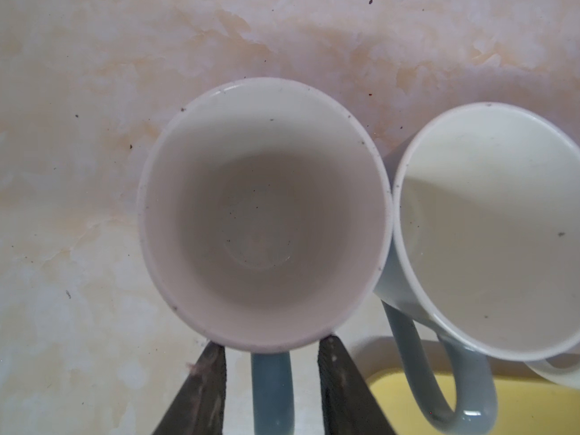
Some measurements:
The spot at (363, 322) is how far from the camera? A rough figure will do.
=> I'd estimate 0.20 m.
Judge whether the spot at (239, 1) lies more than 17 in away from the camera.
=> No.
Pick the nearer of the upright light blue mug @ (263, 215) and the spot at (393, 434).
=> The spot at (393, 434).
